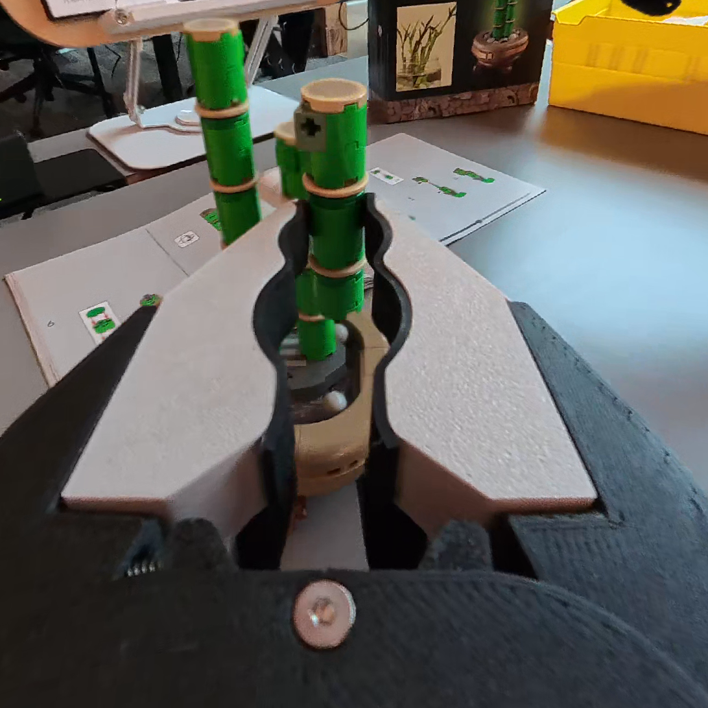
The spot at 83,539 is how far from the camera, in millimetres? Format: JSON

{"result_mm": 65}

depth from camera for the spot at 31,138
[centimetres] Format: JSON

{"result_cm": 224.5}

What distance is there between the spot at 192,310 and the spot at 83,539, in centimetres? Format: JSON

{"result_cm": 4.1}

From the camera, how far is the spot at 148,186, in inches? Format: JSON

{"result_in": 17.8}

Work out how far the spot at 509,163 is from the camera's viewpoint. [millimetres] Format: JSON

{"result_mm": 470}

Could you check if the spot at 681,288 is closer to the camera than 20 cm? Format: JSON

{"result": false}

